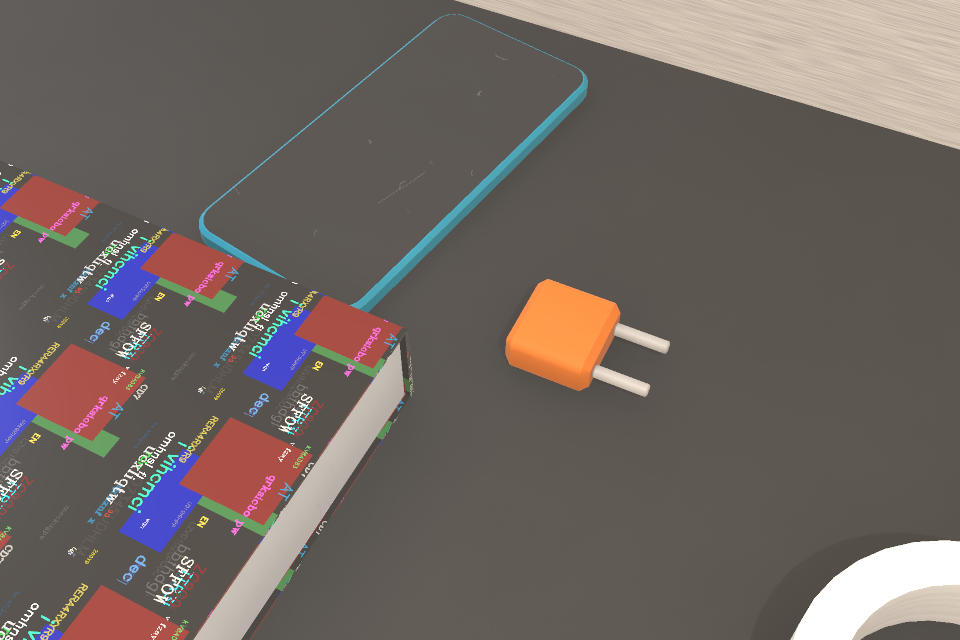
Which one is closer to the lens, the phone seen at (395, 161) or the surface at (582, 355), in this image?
It's the surface at (582, 355).
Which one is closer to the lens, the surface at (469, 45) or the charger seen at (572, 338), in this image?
It's the charger seen at (572, 338).
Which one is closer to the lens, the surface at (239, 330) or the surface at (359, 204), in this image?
It's the surface at (239, 330).
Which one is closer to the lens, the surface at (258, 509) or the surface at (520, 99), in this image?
It's the surface at (258, 509).
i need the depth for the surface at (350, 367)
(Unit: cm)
Its depth is about 33.3 cm.
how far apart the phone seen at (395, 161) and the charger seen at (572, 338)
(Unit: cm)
10.8 cm or so.
